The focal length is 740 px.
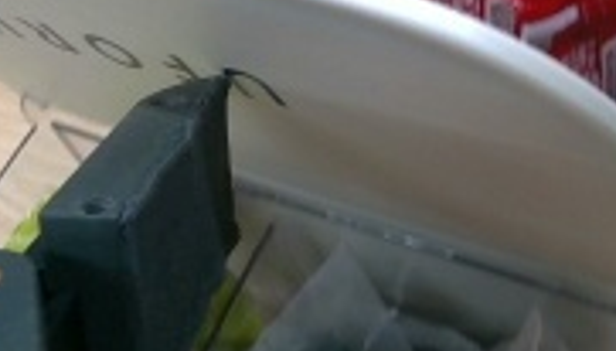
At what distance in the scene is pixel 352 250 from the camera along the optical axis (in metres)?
0.174

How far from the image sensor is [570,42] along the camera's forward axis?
132 mm

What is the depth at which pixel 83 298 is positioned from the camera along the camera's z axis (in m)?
0.074

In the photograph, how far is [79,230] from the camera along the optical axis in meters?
0.072

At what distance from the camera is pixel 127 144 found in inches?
3.29

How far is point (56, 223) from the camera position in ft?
0.237

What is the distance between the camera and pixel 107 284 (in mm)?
73

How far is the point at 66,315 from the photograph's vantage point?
0.237ft

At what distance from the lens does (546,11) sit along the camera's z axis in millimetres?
133
